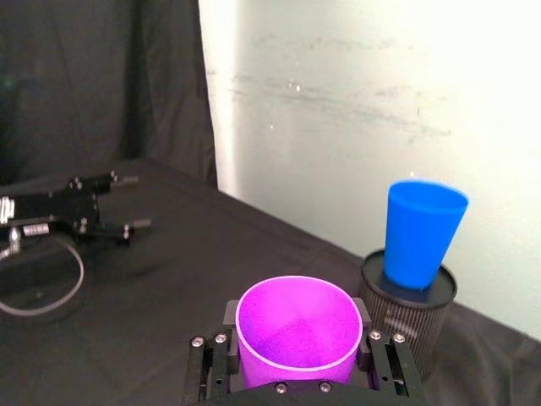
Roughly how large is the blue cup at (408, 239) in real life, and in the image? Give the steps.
Actual size ≈ 9.6 cm
Edge pixels: (391, 280), (434, 183)
Size in the image = √((434 − 391)² + (280 − 183)²) = 106 px
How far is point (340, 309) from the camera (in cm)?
15.3
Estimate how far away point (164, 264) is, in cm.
46.8
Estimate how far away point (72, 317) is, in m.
0.373
